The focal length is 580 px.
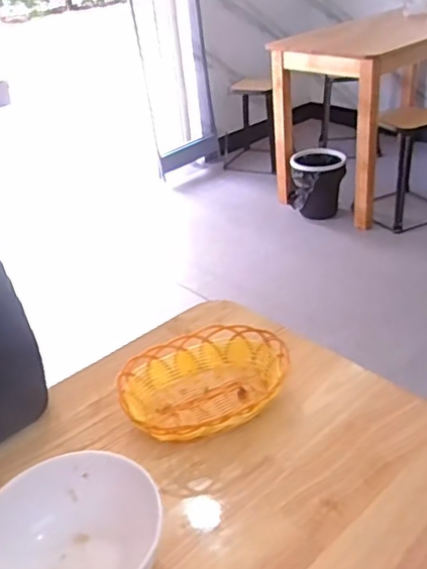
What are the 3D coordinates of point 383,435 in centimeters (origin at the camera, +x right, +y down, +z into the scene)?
(17.8, 15.8, 60.0)

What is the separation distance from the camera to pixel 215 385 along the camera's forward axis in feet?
2.195

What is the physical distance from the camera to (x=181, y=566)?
49.3 centimetres

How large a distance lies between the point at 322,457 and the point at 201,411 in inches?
5.39

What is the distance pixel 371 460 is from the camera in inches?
22.48

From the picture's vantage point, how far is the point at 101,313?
2.279m

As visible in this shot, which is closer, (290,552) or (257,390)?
(290,552)

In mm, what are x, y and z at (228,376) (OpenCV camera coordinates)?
(18, 108, 676)

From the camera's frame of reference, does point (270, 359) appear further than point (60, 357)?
No

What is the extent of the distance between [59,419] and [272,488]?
0.851ft

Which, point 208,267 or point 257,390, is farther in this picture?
point 208,267

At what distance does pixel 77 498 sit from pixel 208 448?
14.5 centimetres

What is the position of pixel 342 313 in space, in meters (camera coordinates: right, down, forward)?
(0.514, 0.115, 2.296)

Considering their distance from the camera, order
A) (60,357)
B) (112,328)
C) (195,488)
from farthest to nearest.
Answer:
(112,328), (60,357), (195,488)

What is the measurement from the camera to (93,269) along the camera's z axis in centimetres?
260.0

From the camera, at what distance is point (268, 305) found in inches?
89.40

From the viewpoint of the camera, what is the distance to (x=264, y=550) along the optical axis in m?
0.490

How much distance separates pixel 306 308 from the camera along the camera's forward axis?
228.6 centimetres

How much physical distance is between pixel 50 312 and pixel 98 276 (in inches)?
13.61

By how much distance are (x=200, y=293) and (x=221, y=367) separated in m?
1.682

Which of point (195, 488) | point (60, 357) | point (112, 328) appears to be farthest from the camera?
point (112, 328)

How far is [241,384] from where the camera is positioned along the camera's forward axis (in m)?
0.659

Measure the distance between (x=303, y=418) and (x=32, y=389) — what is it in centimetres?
30.6
